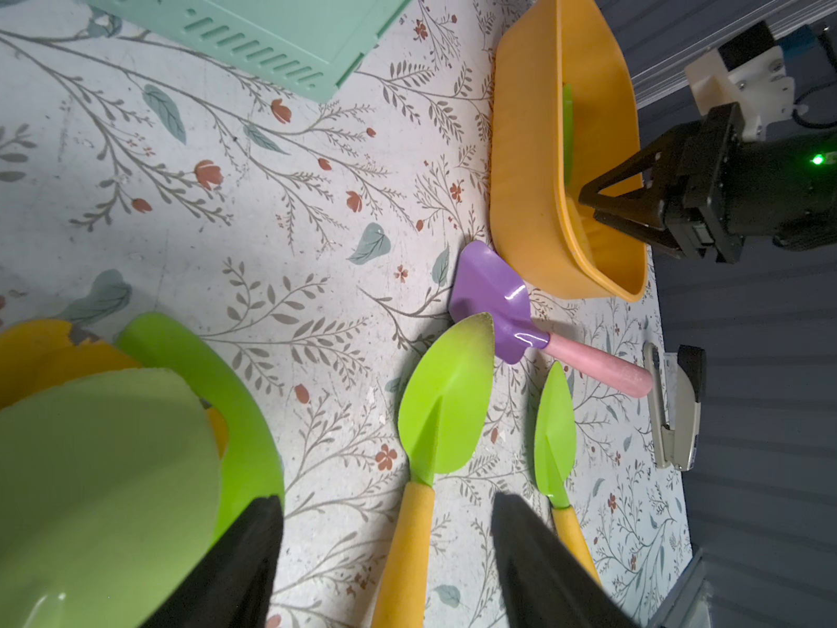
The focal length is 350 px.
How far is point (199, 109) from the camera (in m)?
0.154
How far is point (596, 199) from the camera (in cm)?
31.1
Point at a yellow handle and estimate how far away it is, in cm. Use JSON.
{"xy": [412, 574], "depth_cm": 16.9}
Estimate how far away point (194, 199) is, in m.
0.149
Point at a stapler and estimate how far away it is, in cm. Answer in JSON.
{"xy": [677, 393], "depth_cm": 44.3}
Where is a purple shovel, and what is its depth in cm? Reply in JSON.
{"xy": [489, 286], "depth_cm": 26.5}
